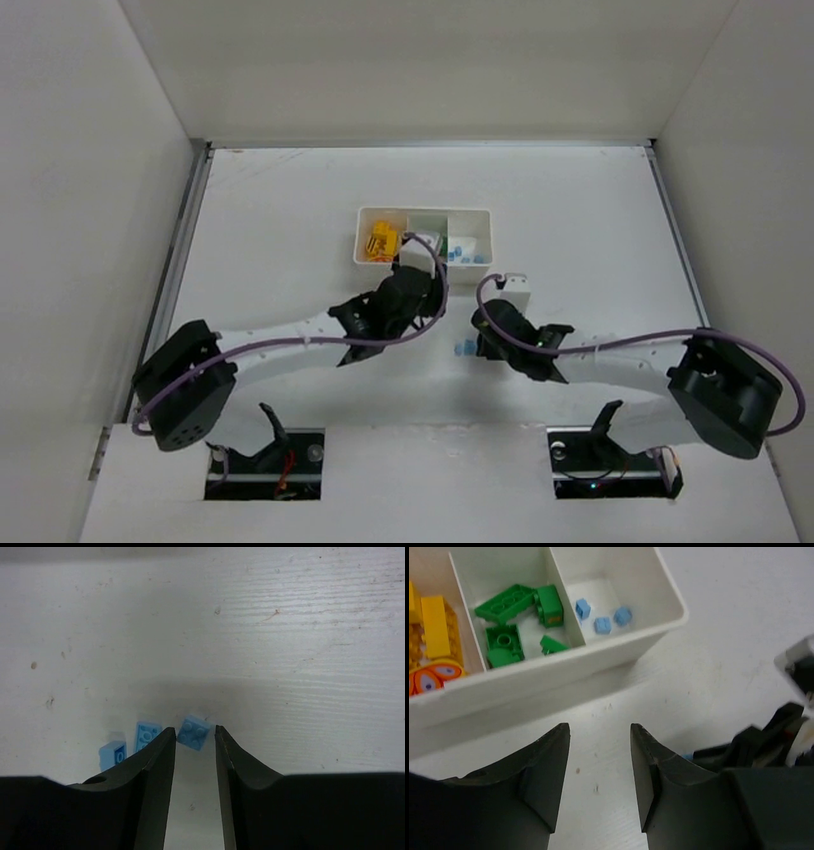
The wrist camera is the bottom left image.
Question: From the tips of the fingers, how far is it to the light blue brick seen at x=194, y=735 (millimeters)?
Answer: The light blue brick seen at x=194, y=735 is 6 millimeters away.

